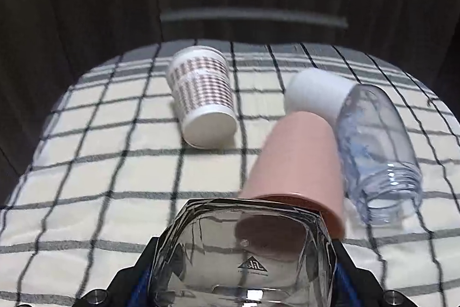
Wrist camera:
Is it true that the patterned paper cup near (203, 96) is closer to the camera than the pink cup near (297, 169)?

no

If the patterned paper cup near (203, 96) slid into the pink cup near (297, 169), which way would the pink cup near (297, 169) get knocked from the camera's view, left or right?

right

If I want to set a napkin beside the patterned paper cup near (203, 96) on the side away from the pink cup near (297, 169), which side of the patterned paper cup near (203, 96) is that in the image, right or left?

left

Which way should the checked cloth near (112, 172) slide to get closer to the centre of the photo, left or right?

right

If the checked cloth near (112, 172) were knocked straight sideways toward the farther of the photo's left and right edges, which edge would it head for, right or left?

right

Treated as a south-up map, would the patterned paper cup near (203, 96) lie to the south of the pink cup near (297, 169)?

yes

